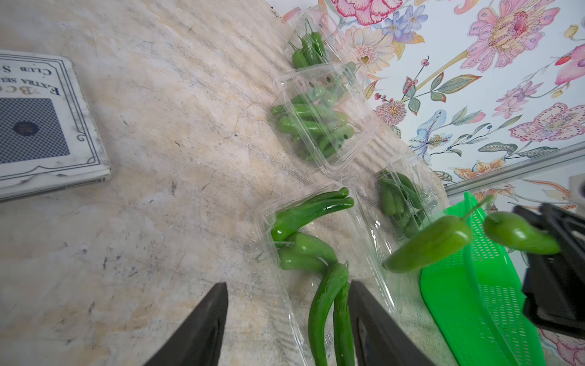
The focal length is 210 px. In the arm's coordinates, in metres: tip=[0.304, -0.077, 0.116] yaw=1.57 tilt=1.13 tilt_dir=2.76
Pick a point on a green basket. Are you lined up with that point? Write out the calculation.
Green basket: at (472, 285)
Spot straight below the gripper: (209, 299)
Offset right in the picture: about 0.357 m
Offset up in the picture: about 0.017 m
Picture right, in the arm's axes = (cos(yaw), sin(yaw)) = (cos(1.57), sin(1.57)) = (0.001, 1.000)
Picture up, in the arm's axes = (-sin(yaw), cos(yaw)) = (-1.000, 0.001)
Move = offset right * picture right + offset up * picture up = 0.357 * (0.001, 1.000) + 0.017 * (-1.000, 0.001) = (-0.017, 0.357) m
New position = tip + move = (0.304, -0.077) + (-0.017, 0.357) = (0.287, 0.280) m
Distance to move = sqrt((-0.017)^2 + 0.357^2) = 0.357 m
Lined up (within 0.02 m)? 0.357 >= 0.02, so no
